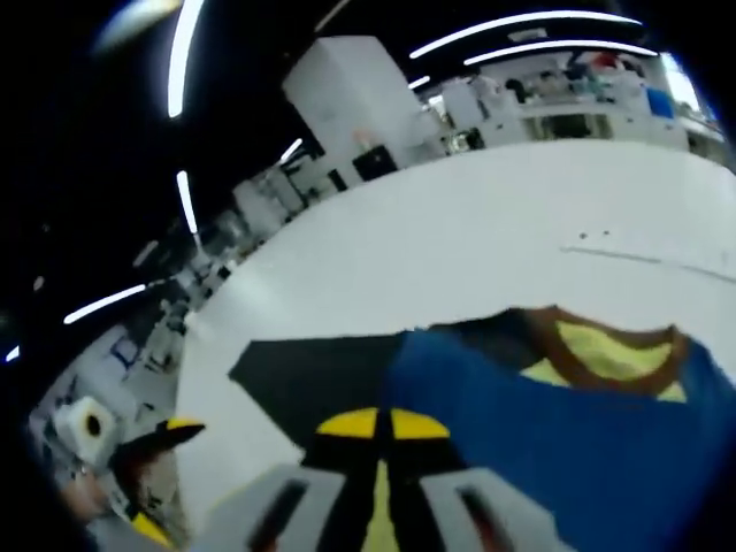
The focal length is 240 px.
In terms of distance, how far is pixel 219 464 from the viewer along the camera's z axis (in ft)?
0.657

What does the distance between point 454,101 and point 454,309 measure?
2.246 metres

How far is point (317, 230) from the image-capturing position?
84.3cm

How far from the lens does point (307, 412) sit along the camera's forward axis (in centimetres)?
21.4

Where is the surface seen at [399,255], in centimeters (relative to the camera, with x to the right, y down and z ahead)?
(3.1, -6.4, 37.2)

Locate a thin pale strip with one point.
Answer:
[625,255]

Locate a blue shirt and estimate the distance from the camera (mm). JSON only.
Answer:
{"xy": [552, 449], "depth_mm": 91}

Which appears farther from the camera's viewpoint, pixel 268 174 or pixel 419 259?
pixel 268 174

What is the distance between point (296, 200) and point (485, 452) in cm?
630.0

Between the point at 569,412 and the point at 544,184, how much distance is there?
398 mm

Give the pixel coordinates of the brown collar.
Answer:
[598,343]

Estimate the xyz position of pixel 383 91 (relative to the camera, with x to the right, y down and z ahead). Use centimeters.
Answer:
(4.5, -233.0, 199.1)

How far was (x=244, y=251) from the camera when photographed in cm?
482.8

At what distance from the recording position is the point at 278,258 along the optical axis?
840mm

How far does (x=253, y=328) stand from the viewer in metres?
0.455

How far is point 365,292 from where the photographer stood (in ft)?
1.107

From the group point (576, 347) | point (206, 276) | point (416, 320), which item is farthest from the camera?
point (206, 276)

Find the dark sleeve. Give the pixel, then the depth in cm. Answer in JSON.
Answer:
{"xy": [305, 374], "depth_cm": 26.2}

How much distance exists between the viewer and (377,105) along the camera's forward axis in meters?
1.980

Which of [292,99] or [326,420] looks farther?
[292,99]

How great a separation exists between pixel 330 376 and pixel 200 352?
0.571 meters
